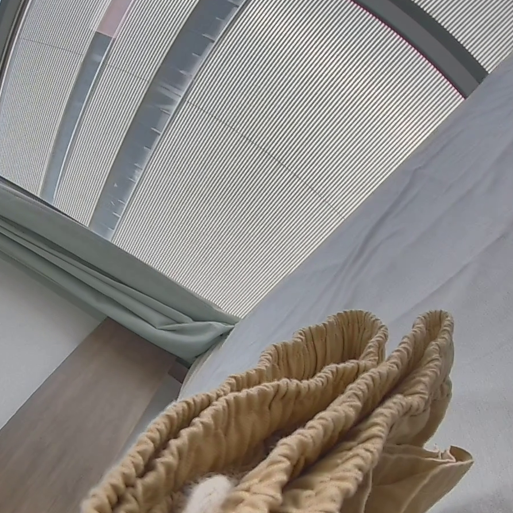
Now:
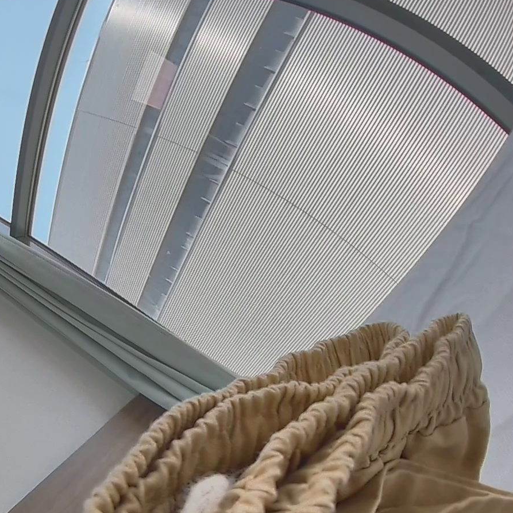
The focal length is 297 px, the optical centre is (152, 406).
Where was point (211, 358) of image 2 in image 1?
[174, 280]
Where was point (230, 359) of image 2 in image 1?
[191, 280]
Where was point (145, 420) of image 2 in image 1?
[113, 342]
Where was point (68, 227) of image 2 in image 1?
[27, 157]
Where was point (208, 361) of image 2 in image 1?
[172, 283]
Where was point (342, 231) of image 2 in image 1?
[298, 167]
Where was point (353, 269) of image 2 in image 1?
[306, 201]
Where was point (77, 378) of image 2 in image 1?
[43, 307]
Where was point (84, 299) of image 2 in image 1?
[47, 227]
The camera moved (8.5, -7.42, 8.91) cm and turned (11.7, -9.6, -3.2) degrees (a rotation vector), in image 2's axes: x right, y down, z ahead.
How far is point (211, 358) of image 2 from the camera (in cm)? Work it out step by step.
In image 1: (174, 280)
Lens distortion: too large to triangulate
Estimated depth ≈ 112.8 cm
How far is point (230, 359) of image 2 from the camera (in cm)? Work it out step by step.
In image 1: (191, 280)
Lens distortion: too large to triangulate
Estimated depth ≈ 113.9 cm
